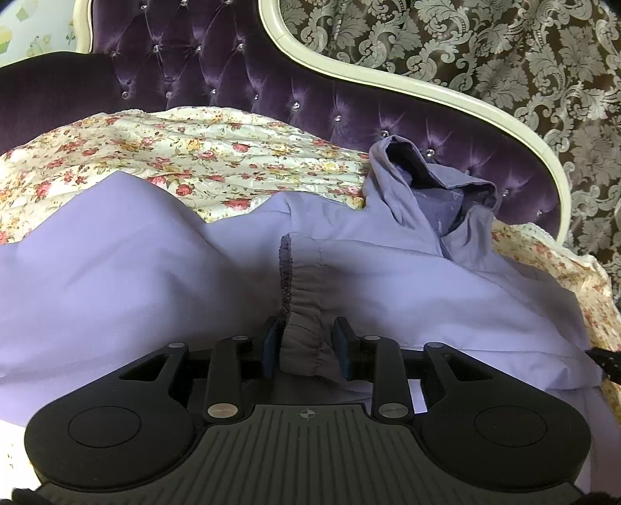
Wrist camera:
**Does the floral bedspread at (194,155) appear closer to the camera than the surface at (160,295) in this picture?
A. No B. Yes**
A. No

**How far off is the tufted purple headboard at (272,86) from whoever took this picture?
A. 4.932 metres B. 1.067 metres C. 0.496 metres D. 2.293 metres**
C. 0.496 metres

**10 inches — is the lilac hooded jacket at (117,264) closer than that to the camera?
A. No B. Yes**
B. Yes

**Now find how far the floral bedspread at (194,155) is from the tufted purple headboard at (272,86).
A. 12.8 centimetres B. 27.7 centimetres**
B. 27.7 centimetres

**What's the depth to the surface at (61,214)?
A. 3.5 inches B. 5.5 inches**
B. 5.5 inches

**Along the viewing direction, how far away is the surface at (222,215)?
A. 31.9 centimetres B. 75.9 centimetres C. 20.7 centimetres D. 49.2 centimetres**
C. 20.7 centimetres

